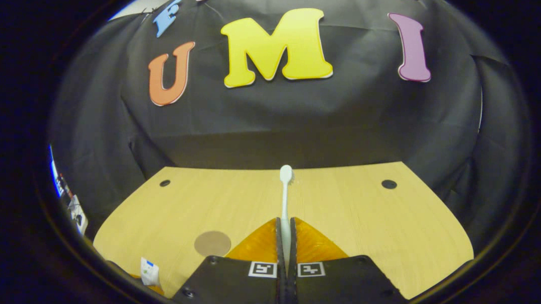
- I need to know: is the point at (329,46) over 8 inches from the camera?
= yep
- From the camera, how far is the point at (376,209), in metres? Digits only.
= 0.334
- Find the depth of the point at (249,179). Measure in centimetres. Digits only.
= 56.7
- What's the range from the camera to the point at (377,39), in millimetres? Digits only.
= 295
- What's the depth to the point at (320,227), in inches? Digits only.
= 12.9
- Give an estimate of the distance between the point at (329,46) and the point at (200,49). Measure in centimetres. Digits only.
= 46.4
